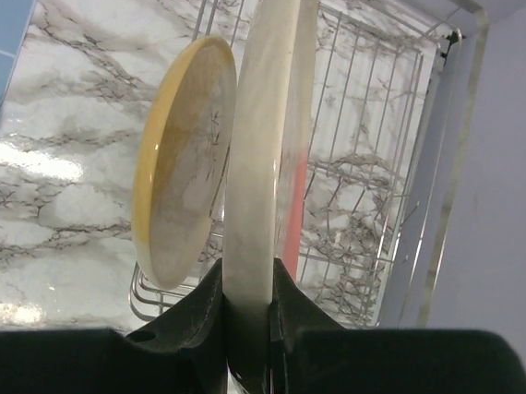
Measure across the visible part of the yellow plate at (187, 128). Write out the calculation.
Physical span ≈ 17.6 cm
Opposite edges: (162, 288), (201, 39)
Span in pixels = sqrt((201 - 162)^2 + (288 - 39)^2) = 252 px
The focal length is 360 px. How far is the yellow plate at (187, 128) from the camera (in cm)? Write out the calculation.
Distance = focal length * physical span / span in pixels = 360 * 17.6 / 252 = 25.1 cm
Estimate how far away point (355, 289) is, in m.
0.49
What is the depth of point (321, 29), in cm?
46.4
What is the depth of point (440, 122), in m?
0.52
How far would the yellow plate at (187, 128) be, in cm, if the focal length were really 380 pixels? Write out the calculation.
Distance = focal length * physical span / span in pixels = 380 * 17.6 / 252 = 26.5 cm
